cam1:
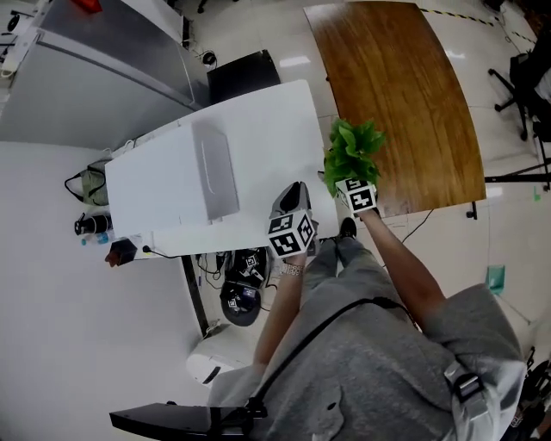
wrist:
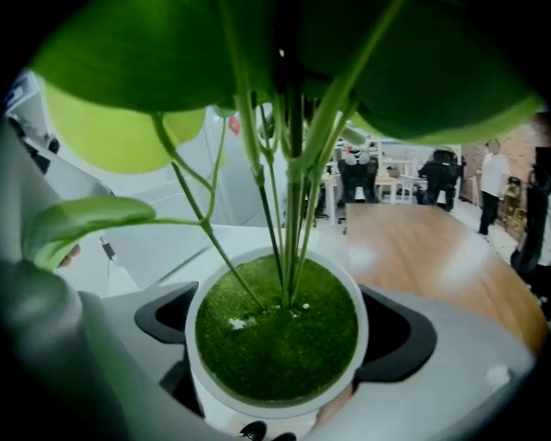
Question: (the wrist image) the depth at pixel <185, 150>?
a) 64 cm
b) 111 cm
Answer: a) 64 cm

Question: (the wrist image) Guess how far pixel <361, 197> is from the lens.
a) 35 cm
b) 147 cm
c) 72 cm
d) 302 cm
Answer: b) 147 cm

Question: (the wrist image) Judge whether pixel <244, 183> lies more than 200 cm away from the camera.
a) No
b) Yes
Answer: a) No

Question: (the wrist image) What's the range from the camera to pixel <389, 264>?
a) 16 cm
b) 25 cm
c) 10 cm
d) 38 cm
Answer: b) 25 cm

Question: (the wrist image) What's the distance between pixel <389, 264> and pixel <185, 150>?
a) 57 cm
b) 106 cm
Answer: b) 106 cm

